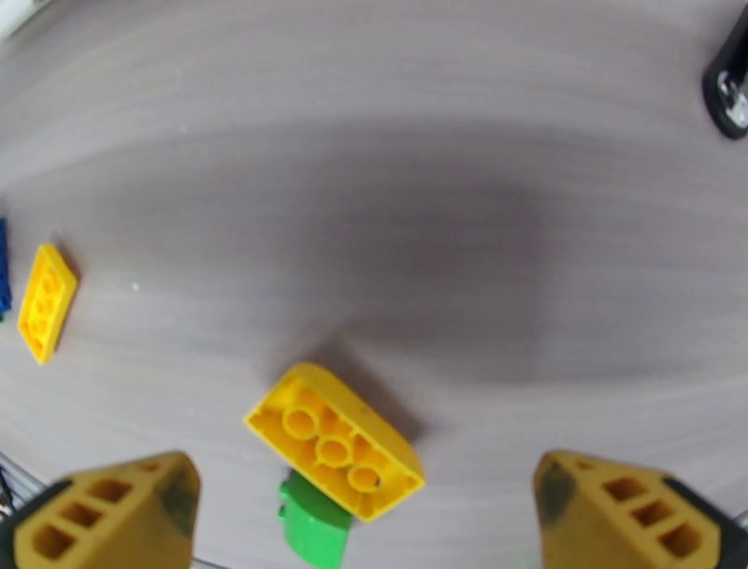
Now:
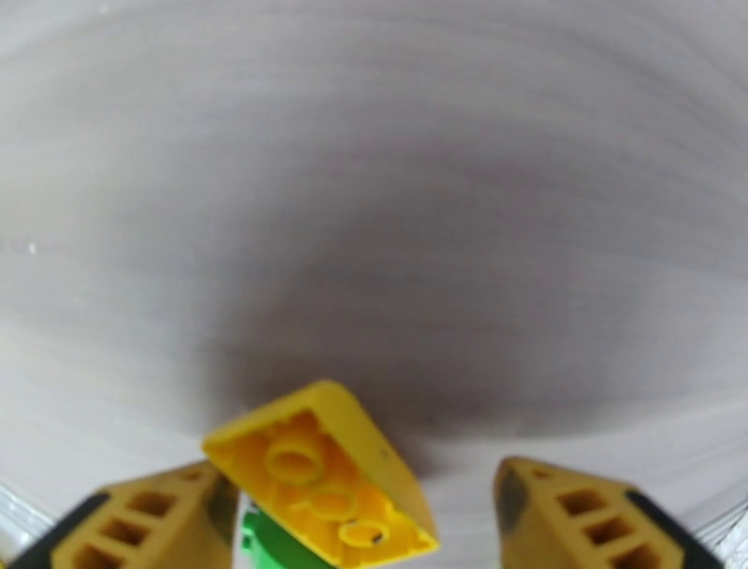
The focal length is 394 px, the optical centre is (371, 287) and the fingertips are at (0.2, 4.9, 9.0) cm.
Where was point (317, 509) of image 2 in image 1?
[326, 458]
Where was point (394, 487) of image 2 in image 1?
[375, 432]
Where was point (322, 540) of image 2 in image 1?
[338, 488]
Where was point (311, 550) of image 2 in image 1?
[334, 501]
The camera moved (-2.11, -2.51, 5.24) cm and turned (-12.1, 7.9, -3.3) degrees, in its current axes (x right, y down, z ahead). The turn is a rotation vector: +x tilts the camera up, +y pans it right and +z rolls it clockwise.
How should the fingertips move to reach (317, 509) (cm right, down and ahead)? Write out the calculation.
Same point in image 1: (326, 458)
Lens distortion: too large to triangulate
Depth ≈ 8.0 cm
Right of the camera ≈ -1.3 cm
Down from the camera ≈ 5.2 cm
From the fingertips = (right, down, depth) - fingertips = (-1.3, 5.2, 8.0) - (0.2, 4.9, 9.0) = (-1.5, 0.3, -1.0) cm
Between the fingers? yes
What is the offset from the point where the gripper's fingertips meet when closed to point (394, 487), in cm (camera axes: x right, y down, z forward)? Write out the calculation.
Same point in image 1: (375, 432)
Lens distortion: small
Corrected for the turn = (375, 432) rotated by (12.1, -7.9, 3.3) degrees = (316, 342)
Disparity in y = 342 - 487 = -145 px
Pixels from centre = 342 - 287 = 55 px
Depth = (focal length · move down - pixels from centre · move ahead) / disparity = (394 · (-2.51) - 55 · 5.24) / (-145) = (-988.94 - 288.2) / (-145) = -1277.14 / (-145) = 8.8 cm
Right of the camera ≈ 0.6 cm
Down from the camera ≈ 5.0 cm
From the fingertips = (right, down, depth) - fingertips = (0.6, 5.0, 8.8) - (0.2, 4.9, 9.0) = (0.4, 0.1, -0.2) cm
Between the fingers? yes
